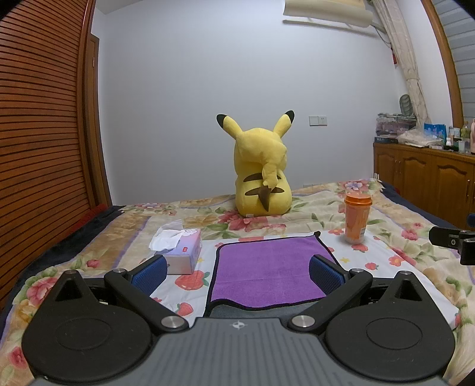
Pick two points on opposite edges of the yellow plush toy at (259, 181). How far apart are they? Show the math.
Physical size ≈ 34.6 cm
Edges: (256, 127), (261, 215)
Apparent size = √((261 − 256)² + (215 − 127)²) = 88 px
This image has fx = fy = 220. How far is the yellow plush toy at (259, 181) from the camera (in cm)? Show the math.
Distance from the camera = focal length × physical size ÷ apparent size = 220 × 34.6 ÷ 88 = 86.5 cm
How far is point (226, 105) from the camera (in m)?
1.66
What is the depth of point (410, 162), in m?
1.27
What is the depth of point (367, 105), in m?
1.65
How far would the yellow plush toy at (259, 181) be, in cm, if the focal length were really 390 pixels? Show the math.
Distance from the camera = focal length × physical size ÷ apparent size = 390 × 34.6 ÷ 88 = 153.3 cm
